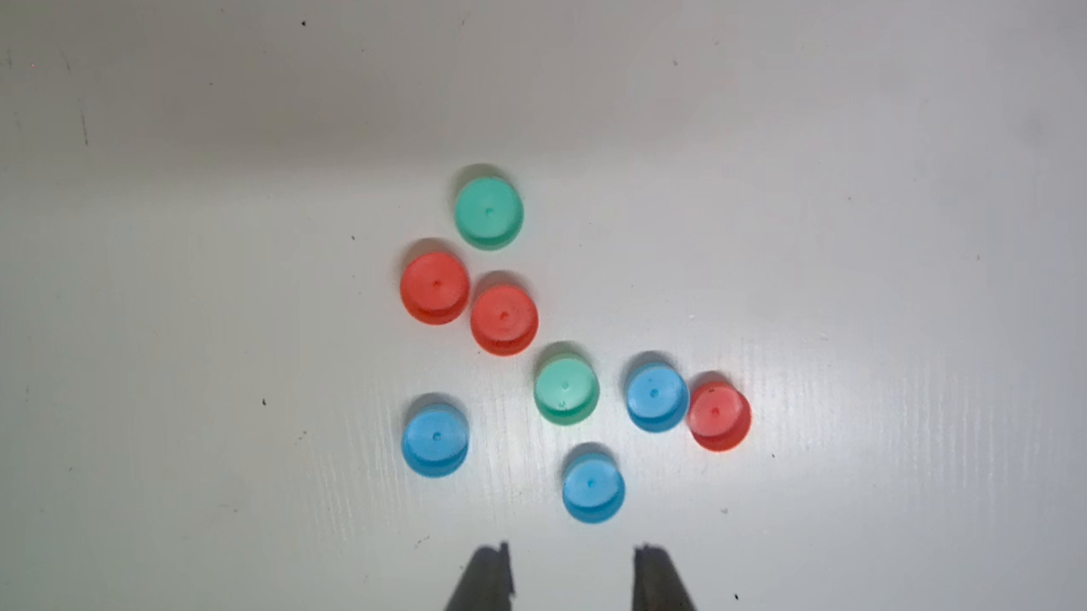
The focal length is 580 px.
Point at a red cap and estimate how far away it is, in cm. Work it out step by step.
Pixel: (434, 278)
Edges: (424, 255), (446, 322)
Size in pixels = √((446 - 424)² + (322 - 255)²) = 71 px
True size ≈ 2.6 cm
Depth = focal length · true size / size in pixels = 580 · 2.6 / 71 = 21.2 cm
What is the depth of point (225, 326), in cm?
22.0
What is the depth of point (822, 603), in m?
0.26
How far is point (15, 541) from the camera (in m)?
0.22
